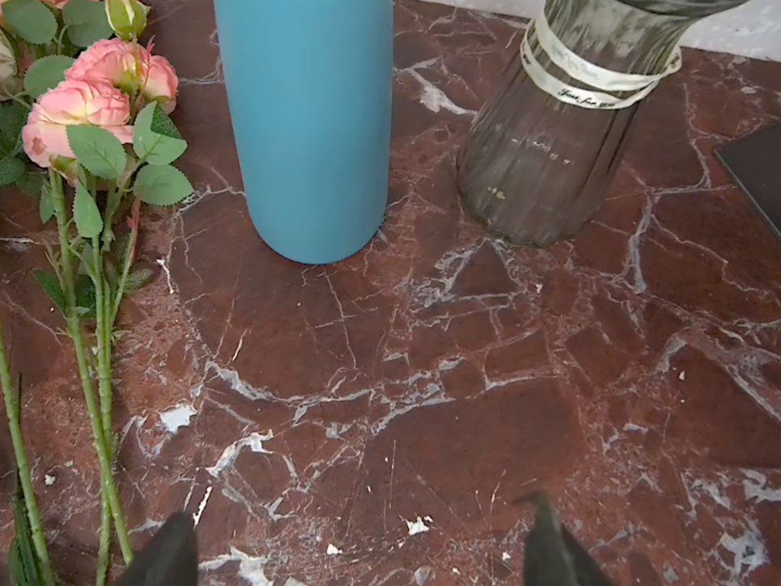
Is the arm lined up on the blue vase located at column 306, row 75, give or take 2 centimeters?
no
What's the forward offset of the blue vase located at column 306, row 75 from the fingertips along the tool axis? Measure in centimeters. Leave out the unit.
16.7
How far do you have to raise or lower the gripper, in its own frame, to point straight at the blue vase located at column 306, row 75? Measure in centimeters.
up by 3.9
